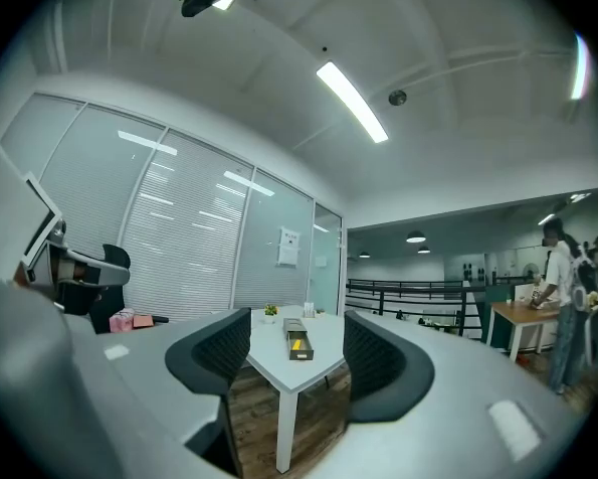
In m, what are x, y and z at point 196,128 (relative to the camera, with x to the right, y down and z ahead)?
(-1.131, -1.228, 1.261)

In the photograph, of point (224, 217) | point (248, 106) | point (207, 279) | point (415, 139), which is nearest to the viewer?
point (207, 279)

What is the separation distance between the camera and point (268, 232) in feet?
5.934

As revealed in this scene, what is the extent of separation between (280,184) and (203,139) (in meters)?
1.098

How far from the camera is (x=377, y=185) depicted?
2738 millimetres

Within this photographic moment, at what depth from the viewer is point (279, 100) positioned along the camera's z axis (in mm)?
1735

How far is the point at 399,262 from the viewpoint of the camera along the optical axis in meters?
5.812

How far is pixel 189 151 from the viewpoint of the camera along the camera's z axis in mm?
1219

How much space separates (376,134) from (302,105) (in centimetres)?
116.4

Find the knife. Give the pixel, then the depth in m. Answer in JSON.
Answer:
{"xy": [299, 341], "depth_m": 0.754}

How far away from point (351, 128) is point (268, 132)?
138.6 centimetres

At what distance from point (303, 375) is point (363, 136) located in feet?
10.438

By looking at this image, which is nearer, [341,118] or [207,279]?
[207,279]

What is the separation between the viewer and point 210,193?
53.91 inches

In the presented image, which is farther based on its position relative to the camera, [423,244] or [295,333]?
[423,244]

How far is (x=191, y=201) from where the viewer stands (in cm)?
123.6

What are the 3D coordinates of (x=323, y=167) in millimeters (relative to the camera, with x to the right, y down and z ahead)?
(460, -1369, 2717)

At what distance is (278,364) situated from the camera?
525mm

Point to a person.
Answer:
[562,286]
